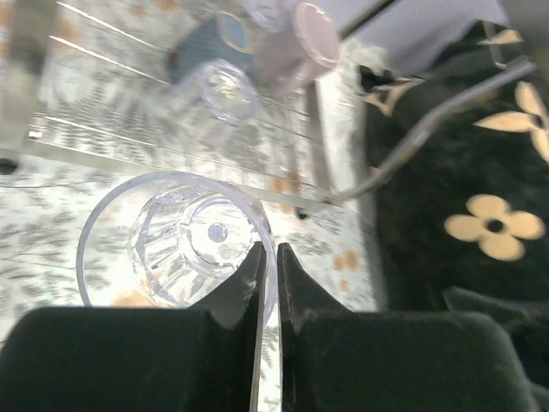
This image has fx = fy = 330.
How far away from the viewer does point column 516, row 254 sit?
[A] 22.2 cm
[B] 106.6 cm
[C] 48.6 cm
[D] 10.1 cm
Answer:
C
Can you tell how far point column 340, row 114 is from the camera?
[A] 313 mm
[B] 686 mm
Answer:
B
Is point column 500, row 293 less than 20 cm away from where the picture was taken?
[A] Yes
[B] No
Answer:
B
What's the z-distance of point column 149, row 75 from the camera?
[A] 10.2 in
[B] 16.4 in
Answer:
B
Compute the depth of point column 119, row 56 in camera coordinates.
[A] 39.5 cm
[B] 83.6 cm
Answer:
A
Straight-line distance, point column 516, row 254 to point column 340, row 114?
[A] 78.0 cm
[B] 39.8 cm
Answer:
B
